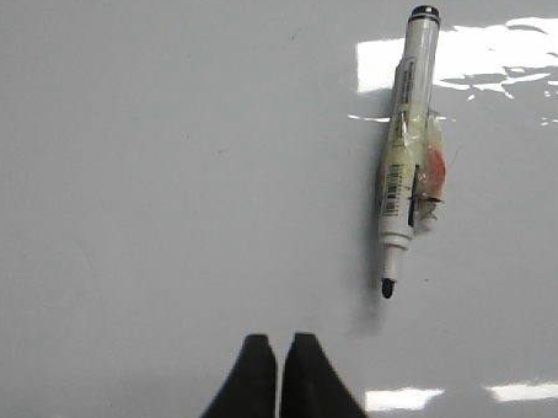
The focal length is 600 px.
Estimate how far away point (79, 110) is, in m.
0.303
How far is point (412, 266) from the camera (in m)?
0.271
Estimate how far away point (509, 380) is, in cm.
25.5
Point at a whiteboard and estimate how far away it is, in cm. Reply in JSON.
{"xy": [135, 126], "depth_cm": 29.8}
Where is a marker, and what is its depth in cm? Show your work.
Location: (403, 165)
Edge pixels: (383, 295), (428, 7)
Span in pixels = sqrt((428 - 383)^2 + (295 - 7)^2) = 291 px
Actual span: about 13.2 cm
Depth = focal length * actual span / span in pixels = 600 * 13.2 / 291 = 27.2 cm
